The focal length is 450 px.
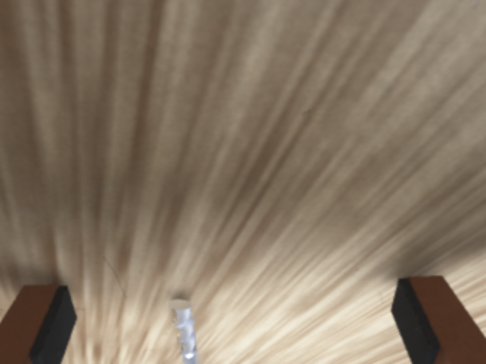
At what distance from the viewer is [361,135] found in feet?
0.19

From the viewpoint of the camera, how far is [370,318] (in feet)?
0.41

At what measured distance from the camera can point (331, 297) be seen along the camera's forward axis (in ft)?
0.36

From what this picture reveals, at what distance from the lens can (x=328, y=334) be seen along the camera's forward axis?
0.441ft

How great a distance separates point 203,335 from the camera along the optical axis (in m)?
0.13

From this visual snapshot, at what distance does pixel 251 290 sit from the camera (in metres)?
0.10

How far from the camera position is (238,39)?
4.5 cm

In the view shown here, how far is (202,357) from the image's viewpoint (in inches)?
5.94

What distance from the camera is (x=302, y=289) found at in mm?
103
